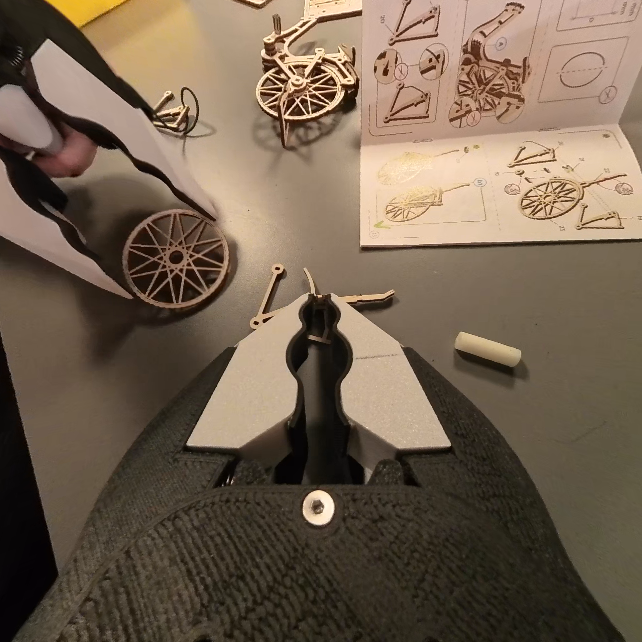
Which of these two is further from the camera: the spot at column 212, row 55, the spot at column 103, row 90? The spot at column 212, row 55.
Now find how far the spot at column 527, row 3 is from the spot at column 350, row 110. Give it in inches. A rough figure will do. 4 inches.
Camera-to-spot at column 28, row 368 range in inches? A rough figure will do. 7 inches.
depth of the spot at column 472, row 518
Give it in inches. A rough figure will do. 2 inches.
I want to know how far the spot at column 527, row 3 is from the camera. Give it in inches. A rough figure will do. 6 inches.
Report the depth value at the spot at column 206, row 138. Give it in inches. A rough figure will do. 9 inches.
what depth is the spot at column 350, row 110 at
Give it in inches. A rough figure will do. 8 inches.
